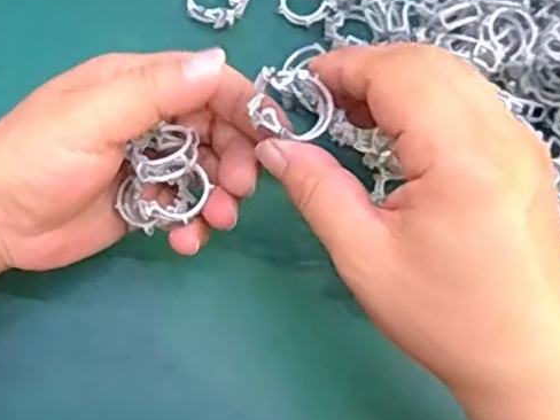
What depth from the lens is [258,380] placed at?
31.3 centimetres

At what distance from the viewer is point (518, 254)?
211mm

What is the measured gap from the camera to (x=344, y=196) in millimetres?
237

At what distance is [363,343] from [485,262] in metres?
0.133

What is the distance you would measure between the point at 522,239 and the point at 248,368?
14.3cm

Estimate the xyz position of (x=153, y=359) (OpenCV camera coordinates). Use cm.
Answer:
(-5.6, 6.5, 31.0)

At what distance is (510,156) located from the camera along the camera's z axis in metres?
0.209

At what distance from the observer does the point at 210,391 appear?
31.0cm

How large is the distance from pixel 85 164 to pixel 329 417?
162mm

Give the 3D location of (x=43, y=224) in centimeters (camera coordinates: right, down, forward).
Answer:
(-8.5, 0.6, 24.5)

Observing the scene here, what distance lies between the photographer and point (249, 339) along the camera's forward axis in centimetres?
31.6

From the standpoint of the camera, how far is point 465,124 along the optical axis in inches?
8.27

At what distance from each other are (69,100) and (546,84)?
0.231 meters

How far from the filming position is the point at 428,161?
8.42 inches

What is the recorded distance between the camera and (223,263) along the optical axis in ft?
1.053

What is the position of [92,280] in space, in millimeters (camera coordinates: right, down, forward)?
(-84, 32, 312)
